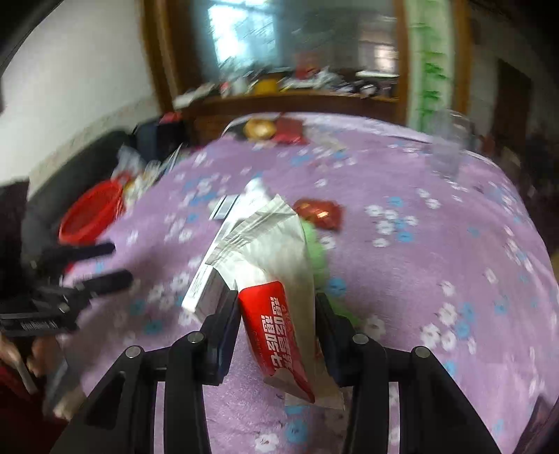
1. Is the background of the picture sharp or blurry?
The background is quite blurry.
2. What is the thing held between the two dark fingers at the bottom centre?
A white-and-red packet
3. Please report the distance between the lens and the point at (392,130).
0.516 m
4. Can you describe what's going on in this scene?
A dark gripper is holding a packet above a table with a purple floral covering. Several other items lie on the table behind it, and a window and wooden frames can be seen in the blurry background.
